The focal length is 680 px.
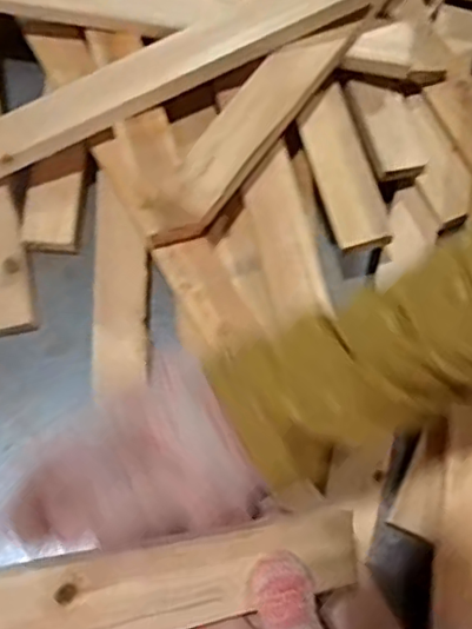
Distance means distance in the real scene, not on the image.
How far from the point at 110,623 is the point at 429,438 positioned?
0.29 metres

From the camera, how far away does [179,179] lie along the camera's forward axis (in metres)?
0.49

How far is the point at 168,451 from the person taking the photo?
27.3cm

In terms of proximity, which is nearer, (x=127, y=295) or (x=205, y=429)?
(x=205, y=429)

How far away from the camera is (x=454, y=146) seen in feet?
1.86

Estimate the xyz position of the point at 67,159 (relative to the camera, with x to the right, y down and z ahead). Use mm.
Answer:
(-135, -122, 581)

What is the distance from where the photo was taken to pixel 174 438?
0.900 feet

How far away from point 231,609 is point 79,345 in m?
0.28

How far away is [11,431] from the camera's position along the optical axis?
51.5 cm

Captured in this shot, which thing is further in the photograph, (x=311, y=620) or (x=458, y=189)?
(x=458, y=189)

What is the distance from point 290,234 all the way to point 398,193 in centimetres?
12.9

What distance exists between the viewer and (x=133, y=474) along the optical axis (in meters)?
0.27

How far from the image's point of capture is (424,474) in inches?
18.99

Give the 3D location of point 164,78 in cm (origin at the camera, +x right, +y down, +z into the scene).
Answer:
(-5.3, -17.4, 54.3)

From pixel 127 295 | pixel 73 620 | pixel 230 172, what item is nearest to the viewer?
pixel 73 620

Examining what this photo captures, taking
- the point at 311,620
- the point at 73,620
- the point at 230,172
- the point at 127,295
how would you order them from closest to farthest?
1. the point at 73,620
2. the point at 311,620
3. the point at 230,172
4. the point at 127,295

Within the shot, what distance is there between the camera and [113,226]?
55.0 cm

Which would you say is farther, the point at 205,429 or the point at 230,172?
the point at 230,172

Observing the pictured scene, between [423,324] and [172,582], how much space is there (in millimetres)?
156

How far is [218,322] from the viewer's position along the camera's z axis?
484 millimetres

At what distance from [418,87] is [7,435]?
42.8 centimetres

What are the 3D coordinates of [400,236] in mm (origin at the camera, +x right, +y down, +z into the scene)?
(134, -61, 561)
